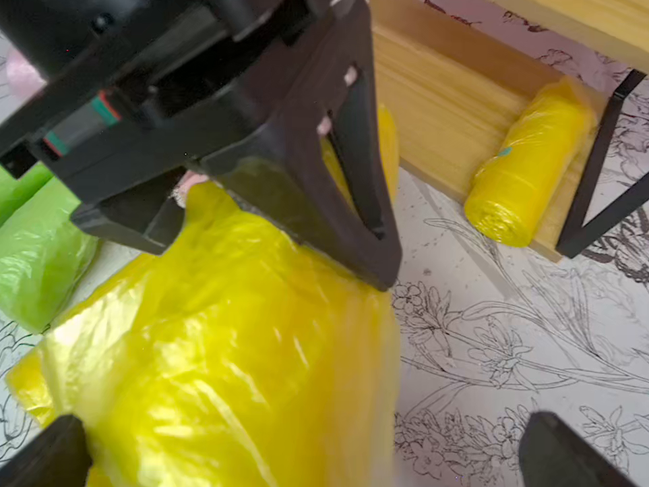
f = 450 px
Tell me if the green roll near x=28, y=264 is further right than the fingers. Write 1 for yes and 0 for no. 0
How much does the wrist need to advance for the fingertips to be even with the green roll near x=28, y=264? about 167 millimetres
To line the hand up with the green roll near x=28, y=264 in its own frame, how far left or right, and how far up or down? left by 172 millimetres; down by 81 millimetres
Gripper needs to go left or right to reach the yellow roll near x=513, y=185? right
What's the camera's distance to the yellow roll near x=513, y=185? about 335 millimetres
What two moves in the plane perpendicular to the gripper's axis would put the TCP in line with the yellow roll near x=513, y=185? right by 153 millimetres; down by 64 millimetres
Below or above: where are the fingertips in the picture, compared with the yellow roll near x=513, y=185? below
